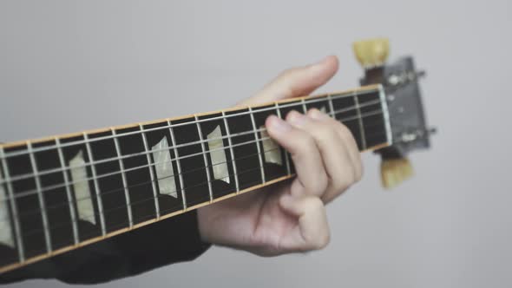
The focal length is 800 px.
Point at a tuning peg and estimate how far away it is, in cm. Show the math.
Pixel: (371, 52)
Edges: (356, 55), (389, 49)
Span in pixels = sqrt((389 - 356)^2 + (55 - 49)^2) = 34 px
True span: about 2.8 cm
Depth = focal length * true span / span in pixels = 800 * 2.8 / 34 = 65.9 cm
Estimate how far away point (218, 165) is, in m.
0.513
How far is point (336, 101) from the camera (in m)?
0.602
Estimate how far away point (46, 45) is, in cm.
65.0
